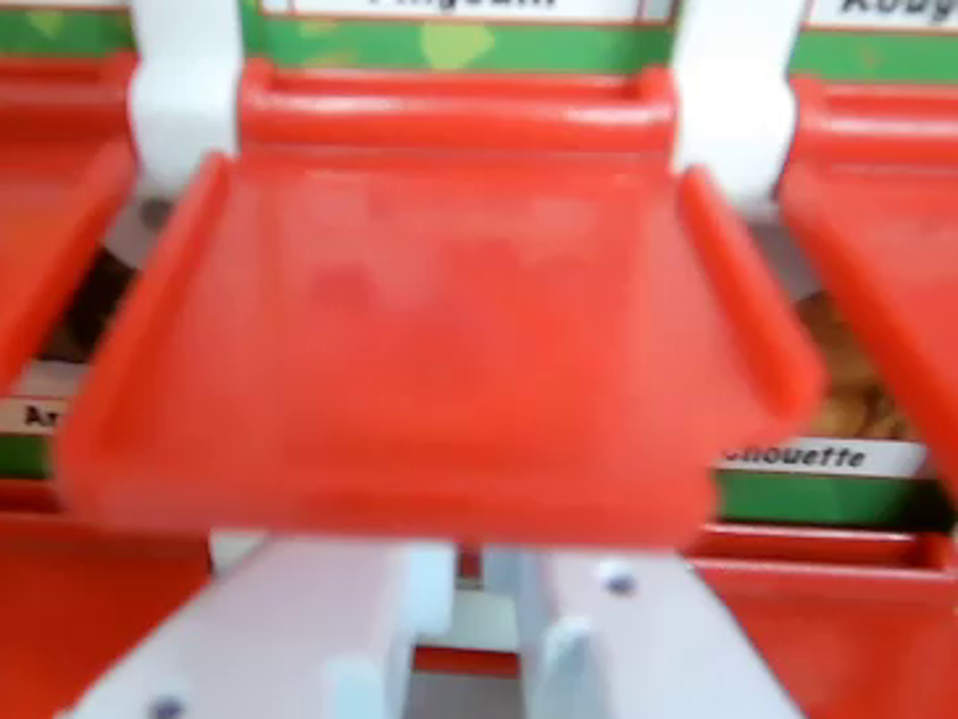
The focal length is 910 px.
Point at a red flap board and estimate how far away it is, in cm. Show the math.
Position in the image: (448, 309)
Edges: (132, 294), (790, 314)
Size in pixels = √((790 - 132)² + (314 - 294)²) = 658 px
Physical size ≈ 2.9 cm
Depth = focal length · physical size / size in pixels = 910 · 2.9 / 658 = 4.0 cm
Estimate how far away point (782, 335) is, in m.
0.038
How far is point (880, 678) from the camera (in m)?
0.071
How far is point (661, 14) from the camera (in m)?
0.056
